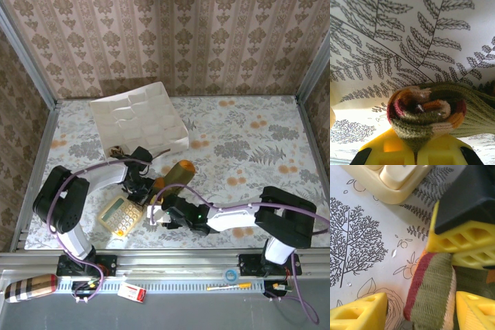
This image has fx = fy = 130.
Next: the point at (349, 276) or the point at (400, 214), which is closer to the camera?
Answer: the point at (349, 276)
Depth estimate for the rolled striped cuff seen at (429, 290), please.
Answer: 9 cm
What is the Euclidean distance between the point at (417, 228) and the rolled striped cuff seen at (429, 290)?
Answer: 6 cm
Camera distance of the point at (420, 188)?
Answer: 13 cm
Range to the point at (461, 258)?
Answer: 9 cm
